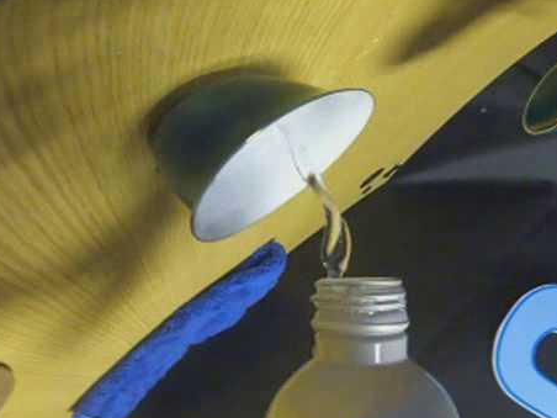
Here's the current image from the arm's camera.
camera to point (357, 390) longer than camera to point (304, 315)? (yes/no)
No.

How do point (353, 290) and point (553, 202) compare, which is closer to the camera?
Point (353, 290).

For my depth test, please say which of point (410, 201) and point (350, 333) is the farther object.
Point (410, 201).

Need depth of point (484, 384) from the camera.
Around 45.1 cm.

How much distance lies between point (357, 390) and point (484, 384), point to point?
Around 52.1 cm.

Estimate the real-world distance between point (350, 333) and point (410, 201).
Around 67.1 cm.

